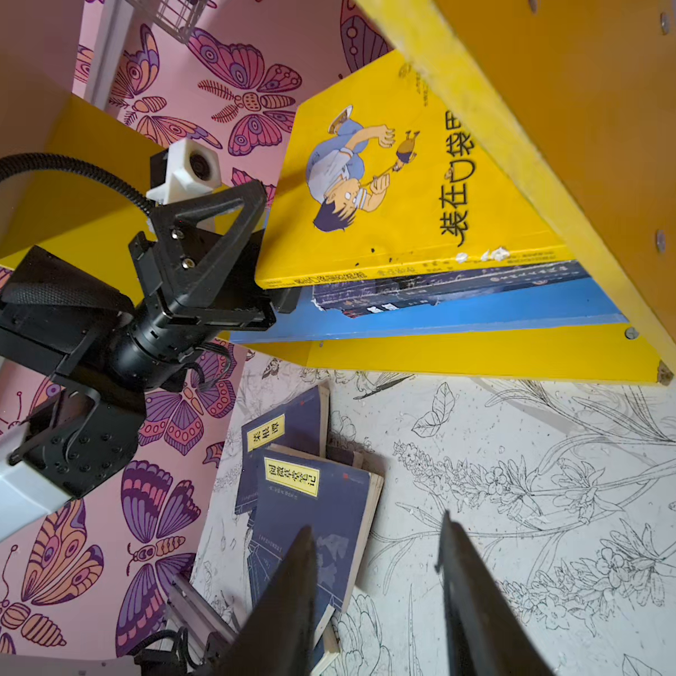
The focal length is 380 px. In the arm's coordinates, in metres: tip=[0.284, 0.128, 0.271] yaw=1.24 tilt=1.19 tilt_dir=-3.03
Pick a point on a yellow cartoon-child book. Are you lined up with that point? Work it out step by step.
Yellow cartoon-child book: pixel (395, 198)
Going straight down, the gripper lands at: (657, 556)
Offset right in the image ≈ -0.021 m
Offset up in the image ≈ 0.161 m
Image right, in the arm's axes = (cos(yaw), sin(yaw)) = (cos(1.24), sin(1.24)) = (0.325, 0.946)
Image up, in the arm's axes = (-sin(yaw), cos(yaw)) = (-0.946, 0.325)
Move = offset right × image right + offset up × image up = -0.021 × (0.325, 0.946) + 0.161 × (-0.946, 0.325) = (-0.159, 0.032) m
Goal = tip + move = (0.284, 0.128) + (-0.159, 0.032) = (0.125, 0.160) m
Distance to move = √((-0.159)² + 0.032²) = 0.162 m
Lined up (within 0.02 m)? 0.162 ≥ 0.02, so no
